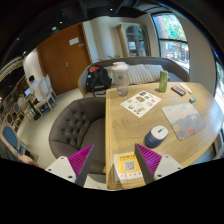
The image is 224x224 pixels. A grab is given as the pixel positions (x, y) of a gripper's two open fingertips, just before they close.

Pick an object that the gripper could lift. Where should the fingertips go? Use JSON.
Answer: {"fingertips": [[147, 131], [162, 145]]}

